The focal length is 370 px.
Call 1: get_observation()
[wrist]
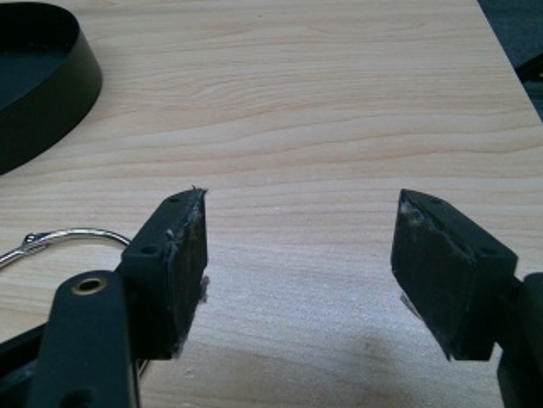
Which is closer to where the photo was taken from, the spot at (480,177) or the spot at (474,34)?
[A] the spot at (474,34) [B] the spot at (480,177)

B

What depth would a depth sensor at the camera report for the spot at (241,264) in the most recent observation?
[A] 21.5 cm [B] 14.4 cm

B

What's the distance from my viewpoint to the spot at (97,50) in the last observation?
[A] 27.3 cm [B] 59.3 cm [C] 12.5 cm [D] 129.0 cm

A

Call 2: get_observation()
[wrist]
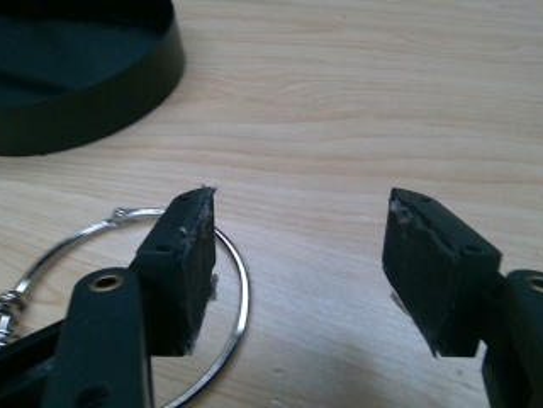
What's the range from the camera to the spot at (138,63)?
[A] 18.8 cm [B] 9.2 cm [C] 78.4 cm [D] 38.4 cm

A

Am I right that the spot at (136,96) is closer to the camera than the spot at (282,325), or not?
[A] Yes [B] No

B

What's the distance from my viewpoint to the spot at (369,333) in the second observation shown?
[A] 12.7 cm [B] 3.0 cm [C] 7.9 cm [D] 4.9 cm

A

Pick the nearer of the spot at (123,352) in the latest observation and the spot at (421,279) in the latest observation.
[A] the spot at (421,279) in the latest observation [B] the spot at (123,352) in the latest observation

B

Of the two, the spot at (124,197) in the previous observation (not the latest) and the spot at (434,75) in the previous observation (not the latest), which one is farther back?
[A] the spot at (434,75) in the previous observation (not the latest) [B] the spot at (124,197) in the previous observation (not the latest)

A

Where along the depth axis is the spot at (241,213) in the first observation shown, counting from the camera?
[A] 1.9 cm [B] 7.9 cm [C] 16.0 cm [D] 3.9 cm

C

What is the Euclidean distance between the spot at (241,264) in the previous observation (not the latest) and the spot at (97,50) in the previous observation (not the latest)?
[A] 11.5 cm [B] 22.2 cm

B

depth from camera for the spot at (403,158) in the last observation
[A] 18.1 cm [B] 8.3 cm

A

